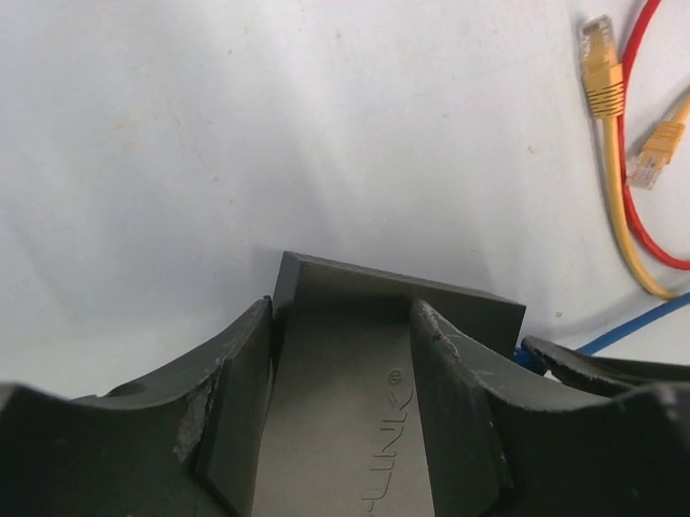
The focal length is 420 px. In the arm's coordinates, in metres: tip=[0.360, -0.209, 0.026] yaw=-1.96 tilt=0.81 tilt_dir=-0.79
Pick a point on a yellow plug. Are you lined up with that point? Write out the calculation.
Yellow plug: at (602, 70)
Where the gripper would land if it went straight down: (343, 311)
Offset right in the image: about 0.127 m
Offset up in the image: about 0.096 m
Image right, in the arm's axes = (cos(yaw), sin(yaw)) = (cos(-1.96), sin(-1.96)) = (-0.379, -0.925)
Image up, in the arm's axes = (-sin(yaw), cos(yaw)) = (0.925, -0.379)
Move = offset right * image right + offset up * image up = 0.127 * (-0.379, -0.925) + 0.096 * (0.925, -0.379) = (0.041, -0.154) m
Target = tip + move = (0.360, -0.209) + (0.041, -0.154) = (0.401, -0.363) m
Distance to move = sqrt(0.041^2 + (-0.154)^2) = 0.159 m
Lined up (within 0.02 m)? 0.159 >= 0.02, so no
